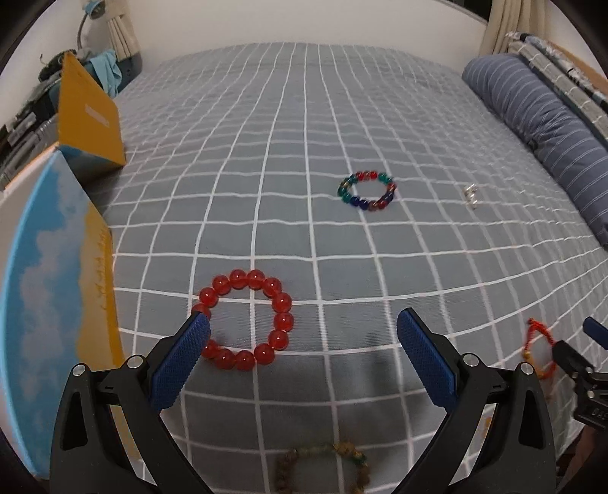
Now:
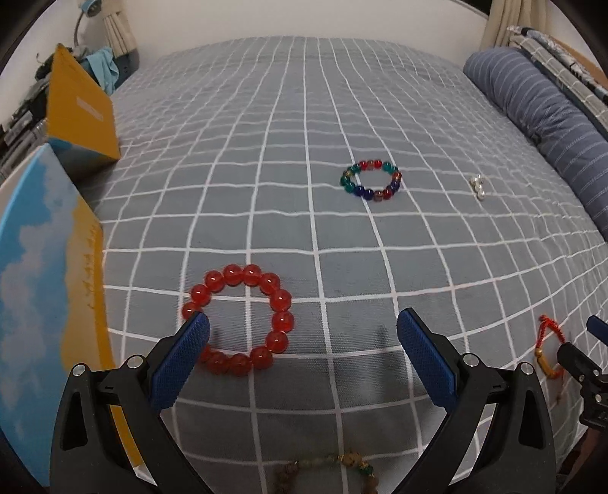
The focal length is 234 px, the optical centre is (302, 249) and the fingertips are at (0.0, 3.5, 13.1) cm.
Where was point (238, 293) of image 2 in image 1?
[243, 296]
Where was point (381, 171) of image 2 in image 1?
[377, 181]
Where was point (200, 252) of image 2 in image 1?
[207, 257]
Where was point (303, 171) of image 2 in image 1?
[303, 182]
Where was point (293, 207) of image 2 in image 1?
[294, 217]
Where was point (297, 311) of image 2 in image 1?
[297, 313]
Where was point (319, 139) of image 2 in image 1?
[318, 150]
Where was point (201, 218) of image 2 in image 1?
[208, 226]
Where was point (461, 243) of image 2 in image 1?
[451, 250]
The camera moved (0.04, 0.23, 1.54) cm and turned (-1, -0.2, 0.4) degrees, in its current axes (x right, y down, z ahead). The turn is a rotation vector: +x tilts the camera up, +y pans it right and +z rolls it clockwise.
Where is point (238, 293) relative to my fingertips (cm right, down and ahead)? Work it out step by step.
In image 1: (243, 296)
Lens distortion: small
With the camera's turn undone = (243, 296) rotated by (1, 0.2, -0.4) degrees = (244, 292)
Shift in x = 244 - 238 = 6 px, too small to triangulate
Depth by eye ≈ 14.8 cm
Right of the camera ≈ -4.2 cm
Down from the camera ≈ 2.9 cm
Offset = (right, down, depth) - fingertips = (-4.2, 2.9, 14.8) - (0.0, 3.5, 13.1) = (-4.2, -0.6, 1.7) cm
Between the fingers? no
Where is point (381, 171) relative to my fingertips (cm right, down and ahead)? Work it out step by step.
In image 1: (377, 181)
Lens distortion: small
With the camera's turn undone = (377, 181) rotated by (1, 0.2, -0.4) degrees = (378, 176)
Shift in y = 176 - 171 = 5 px, too small to triangulate
Depth by eye ≈ 22.5 cm
Right of the camera ≈ 8.3 cm
Down from the camera ≈ -8.2 cm
Offset = (right, down, depth) - fingertips = (8.3, -8.2, 22.5) - (0.0, 3.5, 13.1) = (8.3, -11.7, 9.4) cm
Between the fingers? no
